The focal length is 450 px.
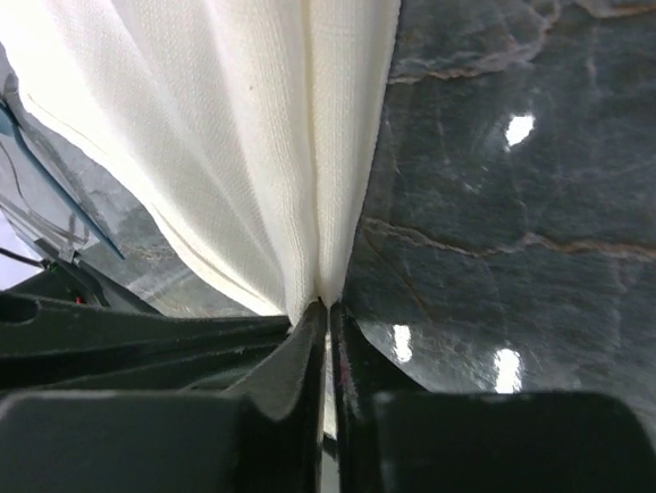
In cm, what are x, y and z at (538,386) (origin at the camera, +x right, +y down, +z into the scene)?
(5.2, 3.5, 10.8)

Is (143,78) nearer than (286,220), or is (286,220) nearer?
(286,220)

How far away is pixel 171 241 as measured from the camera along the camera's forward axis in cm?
21.6

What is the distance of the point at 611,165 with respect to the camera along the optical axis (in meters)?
0.072

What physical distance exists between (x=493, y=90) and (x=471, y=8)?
0.046ft

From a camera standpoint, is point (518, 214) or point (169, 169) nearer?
point (518, 214)

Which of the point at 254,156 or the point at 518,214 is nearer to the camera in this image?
the point at 518,214

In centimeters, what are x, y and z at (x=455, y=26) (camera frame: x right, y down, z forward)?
(2.3, -3.9, 7.8)

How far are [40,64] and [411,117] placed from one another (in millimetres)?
223

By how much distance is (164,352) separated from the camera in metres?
0.116

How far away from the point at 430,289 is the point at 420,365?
0.033 meters

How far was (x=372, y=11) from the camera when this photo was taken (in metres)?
0.088

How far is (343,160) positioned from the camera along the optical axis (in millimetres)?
119

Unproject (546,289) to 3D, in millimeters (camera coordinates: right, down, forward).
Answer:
(46, 9, 92)

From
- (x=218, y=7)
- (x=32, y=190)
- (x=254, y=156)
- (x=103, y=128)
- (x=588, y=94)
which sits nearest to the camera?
(x=588, y=94)

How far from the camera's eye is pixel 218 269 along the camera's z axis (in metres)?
0.202

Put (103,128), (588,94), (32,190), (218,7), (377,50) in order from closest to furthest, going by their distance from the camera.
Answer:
(588,94)
(377,50)
(218,7)
(103,128)
(32,190)

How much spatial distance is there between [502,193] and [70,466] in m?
0.082

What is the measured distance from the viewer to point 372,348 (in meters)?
0.101

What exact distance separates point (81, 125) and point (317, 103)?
16.8cm

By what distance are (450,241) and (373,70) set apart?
0.139 feet

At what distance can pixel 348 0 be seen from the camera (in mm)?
91

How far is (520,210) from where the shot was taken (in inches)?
3.44
